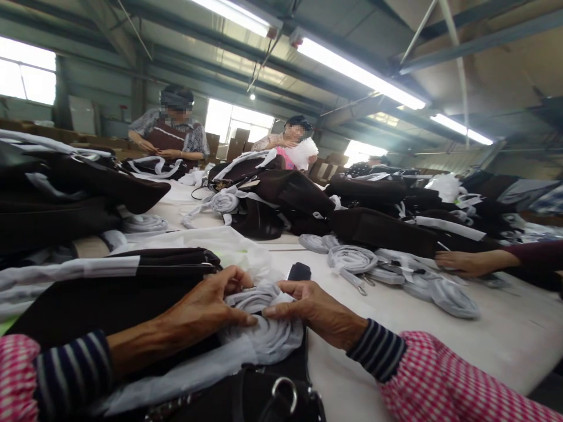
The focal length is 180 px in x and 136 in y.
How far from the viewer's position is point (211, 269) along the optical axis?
28.5 centimetres

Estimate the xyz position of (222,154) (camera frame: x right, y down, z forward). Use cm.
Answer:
(-181.0, -227.9, 537.4)

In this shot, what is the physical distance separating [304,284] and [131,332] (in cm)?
21.1

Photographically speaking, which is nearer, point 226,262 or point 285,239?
point 226,262

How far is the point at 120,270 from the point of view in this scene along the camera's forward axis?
0.717ft

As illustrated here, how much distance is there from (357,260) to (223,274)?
0.376 meters

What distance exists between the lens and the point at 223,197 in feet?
1.988

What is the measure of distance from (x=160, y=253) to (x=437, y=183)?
2.680 m

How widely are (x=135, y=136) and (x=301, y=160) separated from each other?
1.150 m

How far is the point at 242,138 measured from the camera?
197.71 inches

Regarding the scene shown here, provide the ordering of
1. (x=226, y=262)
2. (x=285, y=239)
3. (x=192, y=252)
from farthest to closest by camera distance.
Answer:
(x=285, y=239) → (x=226, y=262) → (x=192, y=252)

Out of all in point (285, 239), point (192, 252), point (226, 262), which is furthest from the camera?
point (285, 239)

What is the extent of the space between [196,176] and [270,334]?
1032mm

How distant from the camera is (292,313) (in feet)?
0.791

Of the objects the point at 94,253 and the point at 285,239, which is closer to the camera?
the point at 94,253

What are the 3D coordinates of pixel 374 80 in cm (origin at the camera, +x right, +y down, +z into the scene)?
(56.9, -107.3, 116.4)

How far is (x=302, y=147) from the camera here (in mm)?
1373

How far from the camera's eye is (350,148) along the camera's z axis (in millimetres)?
6288

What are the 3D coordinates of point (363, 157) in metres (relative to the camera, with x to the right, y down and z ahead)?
(2.633, -2.297, 6.123)

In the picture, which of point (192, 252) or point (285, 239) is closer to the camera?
point (192, 252)

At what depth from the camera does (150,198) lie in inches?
16.44

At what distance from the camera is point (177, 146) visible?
123.2 cm

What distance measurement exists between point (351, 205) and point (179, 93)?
128.1 centimetres
